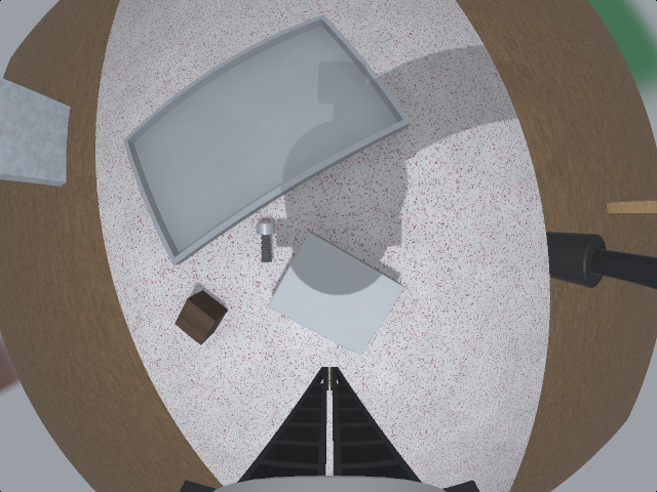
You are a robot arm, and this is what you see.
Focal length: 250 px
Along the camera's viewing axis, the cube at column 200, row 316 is 9.1 inches out.
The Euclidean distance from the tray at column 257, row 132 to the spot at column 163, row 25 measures 11.8 inches.
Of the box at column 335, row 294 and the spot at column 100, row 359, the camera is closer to the box at column 335, row 294.
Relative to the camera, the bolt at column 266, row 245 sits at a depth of 9.9 inches.
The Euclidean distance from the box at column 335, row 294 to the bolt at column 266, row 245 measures 3.3 inches.
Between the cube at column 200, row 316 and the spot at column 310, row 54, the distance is 12.6 inches.
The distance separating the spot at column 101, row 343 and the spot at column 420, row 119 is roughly 77.9 inches.
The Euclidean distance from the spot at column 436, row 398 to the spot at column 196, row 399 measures 13.0 inches.
